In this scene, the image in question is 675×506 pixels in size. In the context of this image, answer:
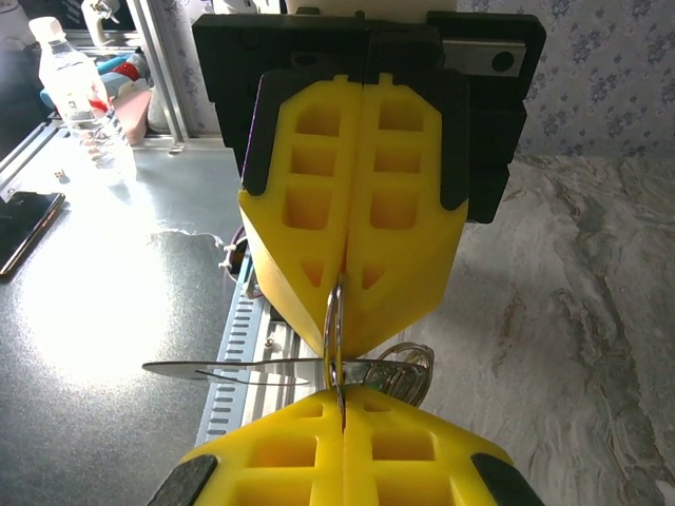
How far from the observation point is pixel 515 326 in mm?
471

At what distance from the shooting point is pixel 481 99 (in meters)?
0.131

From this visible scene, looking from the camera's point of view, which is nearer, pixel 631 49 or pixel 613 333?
pixel 613 333

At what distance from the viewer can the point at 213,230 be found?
1.907 ft

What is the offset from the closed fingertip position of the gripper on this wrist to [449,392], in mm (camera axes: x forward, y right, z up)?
(324, 112, -106)

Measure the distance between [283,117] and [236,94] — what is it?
39 mm

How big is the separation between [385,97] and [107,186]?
2.210 ft

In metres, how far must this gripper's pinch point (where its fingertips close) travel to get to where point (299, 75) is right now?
0.083

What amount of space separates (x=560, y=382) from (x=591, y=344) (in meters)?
0.068

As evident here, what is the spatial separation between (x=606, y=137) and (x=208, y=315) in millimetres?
750

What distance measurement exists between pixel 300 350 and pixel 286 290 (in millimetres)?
378

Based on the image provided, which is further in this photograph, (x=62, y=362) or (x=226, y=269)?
(x=226, y=269)

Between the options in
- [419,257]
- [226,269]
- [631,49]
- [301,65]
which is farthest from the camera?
[631,49]

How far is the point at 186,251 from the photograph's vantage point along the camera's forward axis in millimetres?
553

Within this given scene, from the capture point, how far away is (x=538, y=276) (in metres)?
0.520

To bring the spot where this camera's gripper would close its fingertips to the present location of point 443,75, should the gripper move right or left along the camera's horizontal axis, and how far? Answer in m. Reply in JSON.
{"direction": "right", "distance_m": 0.025}

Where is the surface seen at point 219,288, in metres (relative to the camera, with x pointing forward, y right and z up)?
(0.512, -0.148, -0.043)

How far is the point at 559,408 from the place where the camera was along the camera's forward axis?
15.91 inches

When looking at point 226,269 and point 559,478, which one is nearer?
point 559,478

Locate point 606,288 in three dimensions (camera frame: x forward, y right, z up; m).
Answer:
(0.508, 0.333, -0.043)

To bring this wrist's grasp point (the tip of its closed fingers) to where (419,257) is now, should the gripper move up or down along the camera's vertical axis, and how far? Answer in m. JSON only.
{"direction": "up", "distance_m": 0.035}

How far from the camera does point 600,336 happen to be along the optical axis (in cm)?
46.0

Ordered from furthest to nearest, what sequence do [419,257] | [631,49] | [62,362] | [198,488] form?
[631,49] > [62,362] > [419,257] > [198,488]

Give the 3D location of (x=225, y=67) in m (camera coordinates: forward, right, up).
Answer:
(0.122, -0.034, 0.055)

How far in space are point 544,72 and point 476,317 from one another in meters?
0.448

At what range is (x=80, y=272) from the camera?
20.85 inches

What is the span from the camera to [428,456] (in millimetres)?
70
